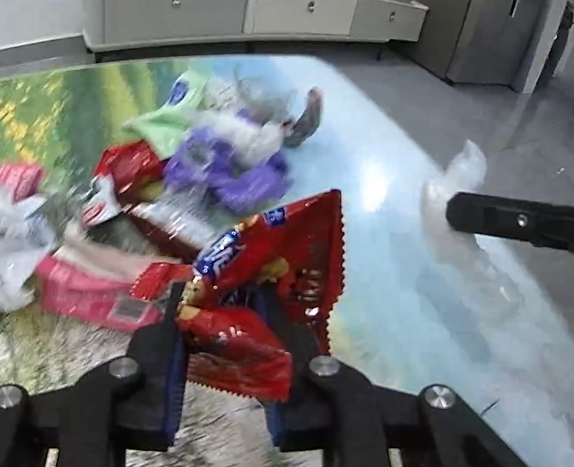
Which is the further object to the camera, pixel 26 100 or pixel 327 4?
pixel 327 4

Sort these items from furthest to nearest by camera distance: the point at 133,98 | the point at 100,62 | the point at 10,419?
1. the point at 100,62
2. the point at 133,98
3. the point at 10,419

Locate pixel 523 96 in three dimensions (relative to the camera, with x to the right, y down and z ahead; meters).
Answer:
(1.861, -0.963, 2.403)

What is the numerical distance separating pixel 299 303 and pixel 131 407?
0.07 m

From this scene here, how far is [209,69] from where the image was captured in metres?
0.43

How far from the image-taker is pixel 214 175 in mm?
248

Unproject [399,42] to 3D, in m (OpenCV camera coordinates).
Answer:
(0.750, -1.164, 2.143)

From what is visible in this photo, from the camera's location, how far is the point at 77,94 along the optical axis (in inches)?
13.25

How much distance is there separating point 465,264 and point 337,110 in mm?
286

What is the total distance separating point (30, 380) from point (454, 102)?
2093 millimetres

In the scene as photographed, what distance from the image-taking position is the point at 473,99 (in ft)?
6.46

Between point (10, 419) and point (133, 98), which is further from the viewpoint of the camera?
point (133, 98)

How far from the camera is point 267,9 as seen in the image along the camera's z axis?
141.9 centimetres

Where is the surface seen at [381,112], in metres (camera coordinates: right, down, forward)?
(0.116, -0.140, 0.436)

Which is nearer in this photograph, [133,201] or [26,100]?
[133,201]

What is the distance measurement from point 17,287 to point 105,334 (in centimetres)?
5.6

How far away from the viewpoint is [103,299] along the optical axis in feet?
0.60

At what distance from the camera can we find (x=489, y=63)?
6.684 ft

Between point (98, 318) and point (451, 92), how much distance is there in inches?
86.26

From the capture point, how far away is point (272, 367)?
81 millimetres

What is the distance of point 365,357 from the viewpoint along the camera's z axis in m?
0.22

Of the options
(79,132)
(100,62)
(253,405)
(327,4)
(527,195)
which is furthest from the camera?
(327,4)

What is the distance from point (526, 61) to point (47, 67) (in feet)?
9.88
